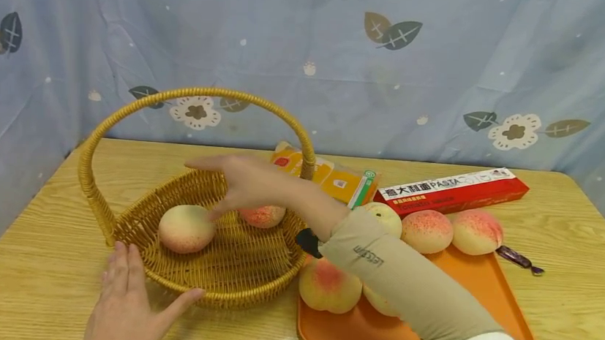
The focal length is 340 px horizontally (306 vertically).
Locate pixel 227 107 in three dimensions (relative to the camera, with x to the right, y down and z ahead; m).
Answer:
(-0.142, -0.132, 0.649)

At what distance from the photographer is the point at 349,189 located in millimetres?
577

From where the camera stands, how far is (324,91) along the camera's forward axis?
0.613m

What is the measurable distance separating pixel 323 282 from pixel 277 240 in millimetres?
135

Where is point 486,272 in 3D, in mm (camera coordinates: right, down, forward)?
(275, 170, 511)

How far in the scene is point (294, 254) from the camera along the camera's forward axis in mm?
504

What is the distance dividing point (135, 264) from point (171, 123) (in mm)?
367

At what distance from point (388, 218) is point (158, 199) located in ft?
1.107

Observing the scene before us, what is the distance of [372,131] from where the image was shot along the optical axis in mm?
678

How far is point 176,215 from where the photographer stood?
0.450m

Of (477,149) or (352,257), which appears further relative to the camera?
(477,149)

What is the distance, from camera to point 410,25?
53.0 cm

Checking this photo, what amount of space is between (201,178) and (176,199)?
0.173ft

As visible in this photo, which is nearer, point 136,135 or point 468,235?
point 468,235

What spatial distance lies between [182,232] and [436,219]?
14.00 inches

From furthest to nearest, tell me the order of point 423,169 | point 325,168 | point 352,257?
1. point 423,169
2. point 325,168
3. point 352,257

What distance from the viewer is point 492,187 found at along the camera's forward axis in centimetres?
62.1

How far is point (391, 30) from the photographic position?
535 mm

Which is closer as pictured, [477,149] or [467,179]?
[467,179]

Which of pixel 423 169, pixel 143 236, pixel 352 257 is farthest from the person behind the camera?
pixel 423 169

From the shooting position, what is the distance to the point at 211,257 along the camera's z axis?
0.489m

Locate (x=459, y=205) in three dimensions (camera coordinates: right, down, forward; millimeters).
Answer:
(271, 68, 594)

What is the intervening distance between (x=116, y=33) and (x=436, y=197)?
60.5 centimetres
